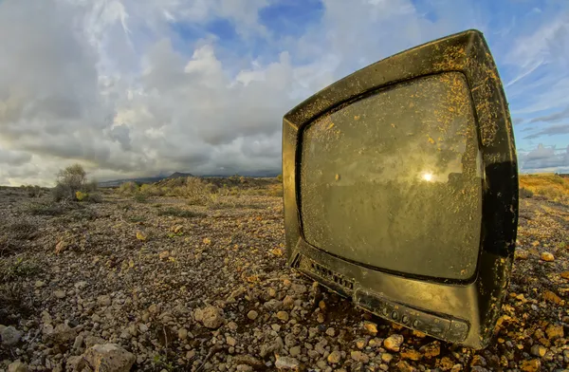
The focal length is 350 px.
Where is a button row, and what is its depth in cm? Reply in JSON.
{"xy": [413, 318], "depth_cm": 44.0}
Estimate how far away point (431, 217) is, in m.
0.428
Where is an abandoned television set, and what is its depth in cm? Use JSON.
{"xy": [408, 190], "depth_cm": 44.2}
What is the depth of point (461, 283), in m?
0.413
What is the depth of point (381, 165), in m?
0.469
